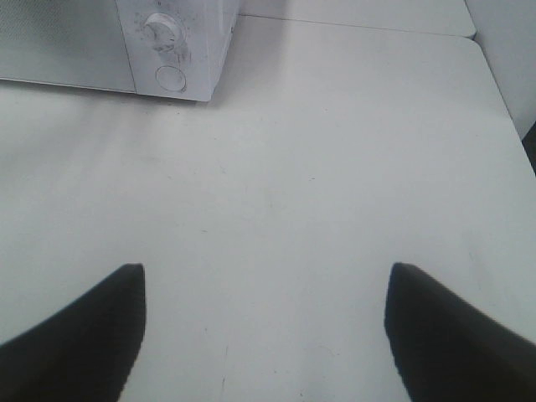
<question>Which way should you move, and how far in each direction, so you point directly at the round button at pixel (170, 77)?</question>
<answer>left: 10.6 cm / up: 1.4 cm</answer>
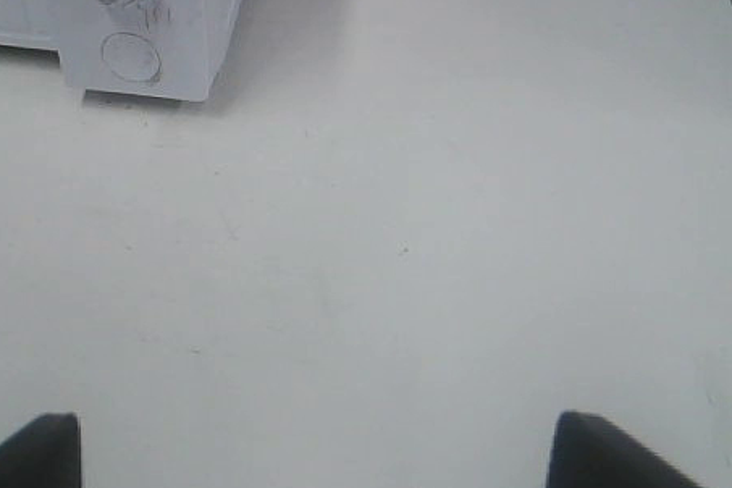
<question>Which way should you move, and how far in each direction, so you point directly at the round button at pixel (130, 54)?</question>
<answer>left: 10.6 cm / up: 1.4 cm</answer>
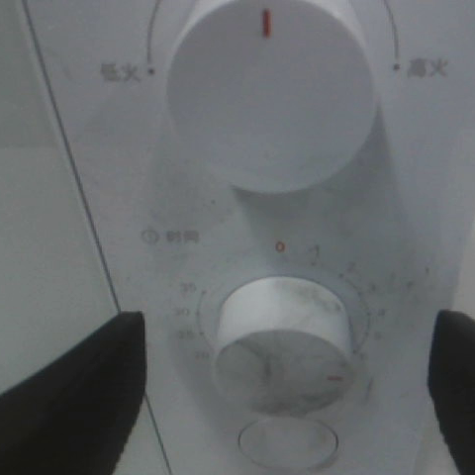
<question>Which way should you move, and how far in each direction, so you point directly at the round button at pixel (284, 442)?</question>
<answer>left: 0.1 cm / down: 6.6 cm</answer>
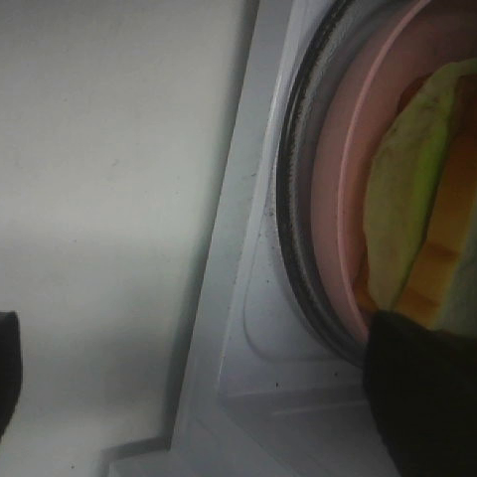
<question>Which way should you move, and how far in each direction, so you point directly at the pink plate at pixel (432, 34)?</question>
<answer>right: 12.2 cm / up: 6.9 cm</answer>
